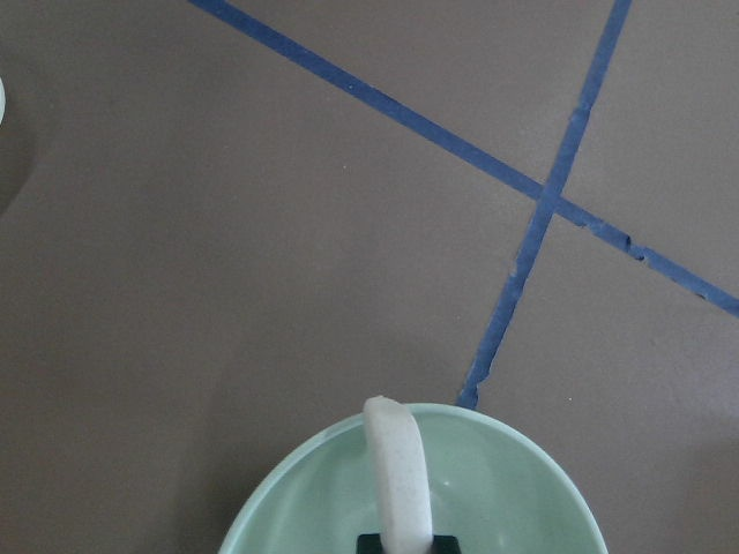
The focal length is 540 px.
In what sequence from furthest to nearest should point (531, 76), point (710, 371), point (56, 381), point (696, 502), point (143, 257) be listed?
1. point (531, 76)
2. point (710, 371)
3. point (696, 502)
4. point (143, 257)
5. point (56, 381)

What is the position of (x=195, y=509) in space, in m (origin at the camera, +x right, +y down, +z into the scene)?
(-0.075, 0.099, 0.232)

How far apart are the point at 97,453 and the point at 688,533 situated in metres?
0.286

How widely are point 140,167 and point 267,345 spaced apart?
4.26 inches

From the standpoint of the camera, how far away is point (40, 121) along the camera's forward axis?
0.261m

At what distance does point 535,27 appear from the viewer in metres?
0.334

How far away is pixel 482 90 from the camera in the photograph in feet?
1.032

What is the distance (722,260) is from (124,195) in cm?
33.2

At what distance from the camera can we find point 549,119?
31.8 centimetres

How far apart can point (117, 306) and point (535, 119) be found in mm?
248

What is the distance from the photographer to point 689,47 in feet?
1.162

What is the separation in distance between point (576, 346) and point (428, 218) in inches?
4.08

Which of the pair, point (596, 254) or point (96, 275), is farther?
point (596, 254)

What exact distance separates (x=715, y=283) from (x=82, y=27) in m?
0.374

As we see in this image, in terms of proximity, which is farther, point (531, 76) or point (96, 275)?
point (531, 76)

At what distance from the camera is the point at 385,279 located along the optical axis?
274 mm

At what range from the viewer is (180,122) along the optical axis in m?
0.274

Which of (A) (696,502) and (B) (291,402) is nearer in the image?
(B) (291,402)

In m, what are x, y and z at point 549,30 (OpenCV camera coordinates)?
(0.112, -0.156, 0.335)

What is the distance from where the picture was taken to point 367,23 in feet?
1.013

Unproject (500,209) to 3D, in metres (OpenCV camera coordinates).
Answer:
(0.072, -0.039, 0.297)

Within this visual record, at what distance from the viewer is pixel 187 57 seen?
28.4 centimetres

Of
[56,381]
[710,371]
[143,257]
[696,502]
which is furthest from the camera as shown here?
[710,371]
